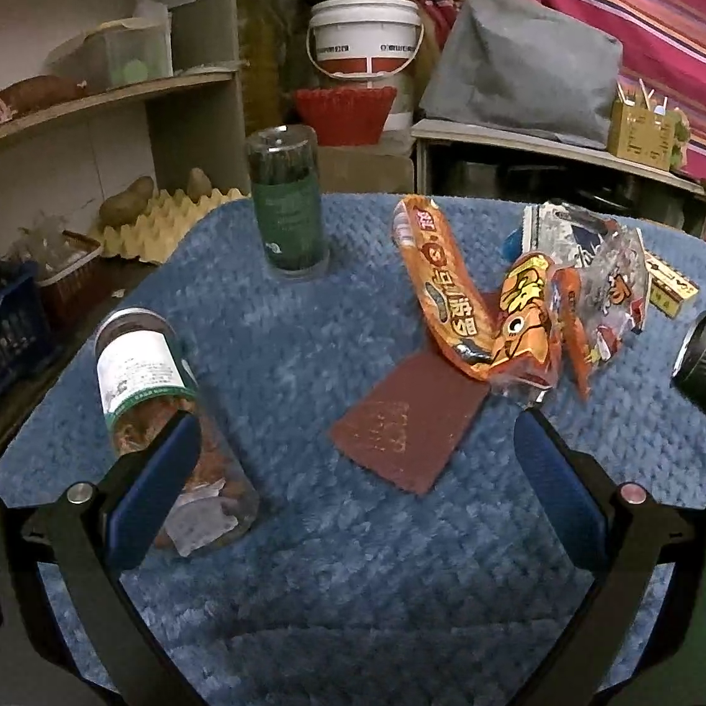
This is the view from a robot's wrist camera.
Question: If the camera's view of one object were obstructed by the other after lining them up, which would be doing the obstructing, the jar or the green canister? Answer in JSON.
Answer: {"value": "the jar"}

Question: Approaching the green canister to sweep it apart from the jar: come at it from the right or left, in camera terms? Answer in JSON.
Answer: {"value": "left"}

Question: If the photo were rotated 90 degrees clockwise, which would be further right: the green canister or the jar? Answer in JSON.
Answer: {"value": "the green canister"}

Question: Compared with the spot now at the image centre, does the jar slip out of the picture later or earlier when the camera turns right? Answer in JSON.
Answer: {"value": "earlier"}

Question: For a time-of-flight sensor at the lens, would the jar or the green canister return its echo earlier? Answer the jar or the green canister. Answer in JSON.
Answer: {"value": "the jar"}

